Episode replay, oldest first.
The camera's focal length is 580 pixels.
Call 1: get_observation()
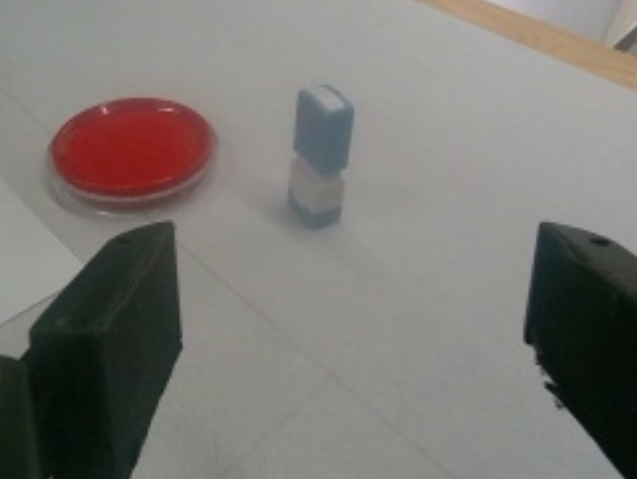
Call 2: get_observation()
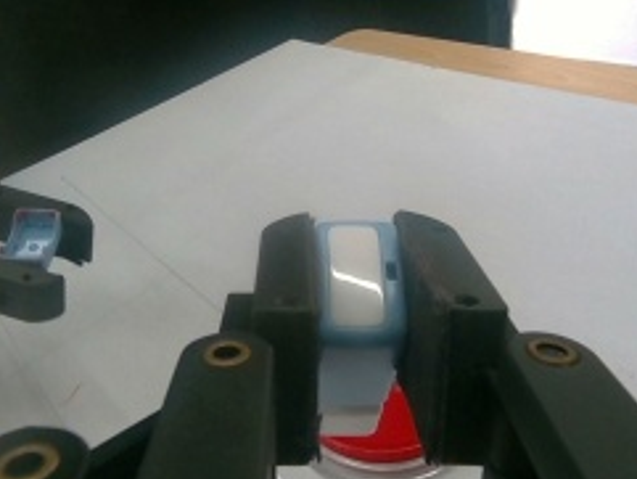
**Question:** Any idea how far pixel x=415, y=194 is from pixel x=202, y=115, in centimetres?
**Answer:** 24.1 cm

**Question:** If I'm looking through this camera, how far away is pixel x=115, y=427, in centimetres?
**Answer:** 25.6 cm

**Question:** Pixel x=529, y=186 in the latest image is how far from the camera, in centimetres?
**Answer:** 33.8 cm

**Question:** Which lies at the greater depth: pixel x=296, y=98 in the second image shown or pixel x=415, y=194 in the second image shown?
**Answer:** pixel x=296, y=98 in the second image shown

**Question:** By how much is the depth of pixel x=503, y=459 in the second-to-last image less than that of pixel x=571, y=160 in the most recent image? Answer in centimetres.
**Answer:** 16.0 cm

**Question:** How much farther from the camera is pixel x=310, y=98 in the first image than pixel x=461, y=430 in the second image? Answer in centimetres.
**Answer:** 15.1 cm

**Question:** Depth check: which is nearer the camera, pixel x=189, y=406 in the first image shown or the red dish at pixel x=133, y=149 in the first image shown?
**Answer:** pixel x=189, y=406 in the first image shown

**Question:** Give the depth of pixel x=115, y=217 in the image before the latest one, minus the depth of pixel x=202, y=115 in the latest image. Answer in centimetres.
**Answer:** -25.4 cm

